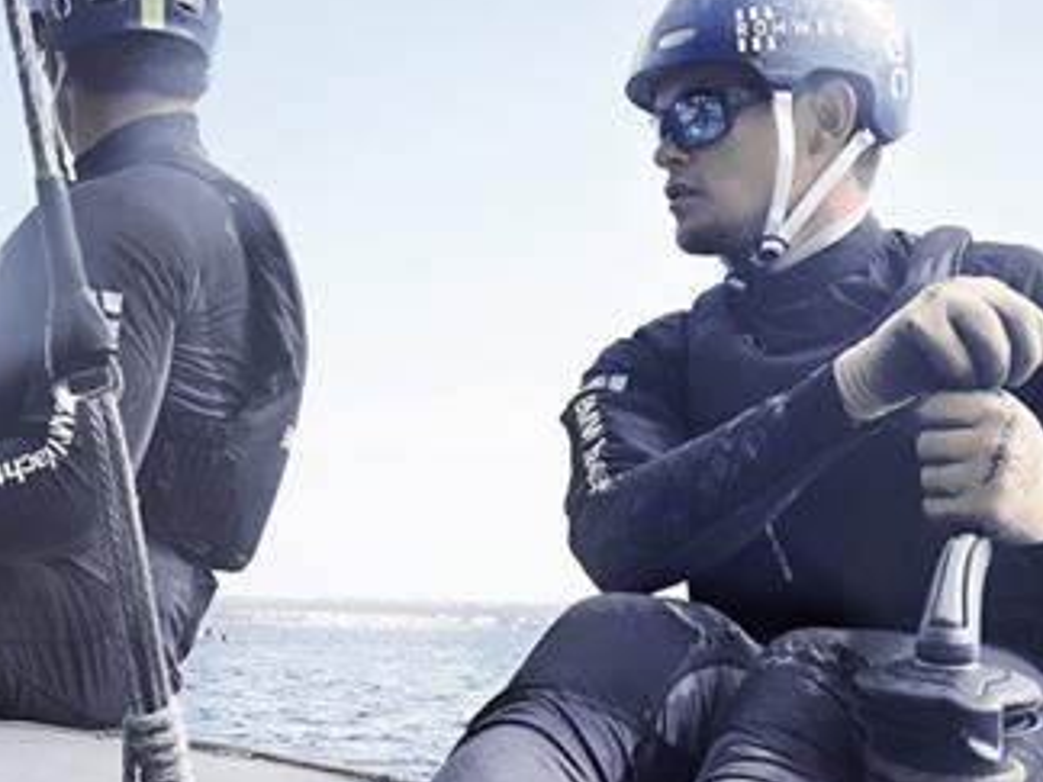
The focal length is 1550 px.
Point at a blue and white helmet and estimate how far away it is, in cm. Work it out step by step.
Pixel: (787, 37)
Edge pixels: (655, 20), (909, 53)
Size in the image = √((909 − 655)² + (53 − 20)²) = 256 px
Real size ≈ 27.9 cm
Distance from the camera = focal length × real size ÷ size in the image = 1550 × 27.9 ÷ 256 = 168.9 cm
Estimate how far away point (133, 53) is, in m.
2.066
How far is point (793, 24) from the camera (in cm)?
167.5
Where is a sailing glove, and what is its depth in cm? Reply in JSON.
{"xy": [948, 345], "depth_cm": 125.8}
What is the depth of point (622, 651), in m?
1.383
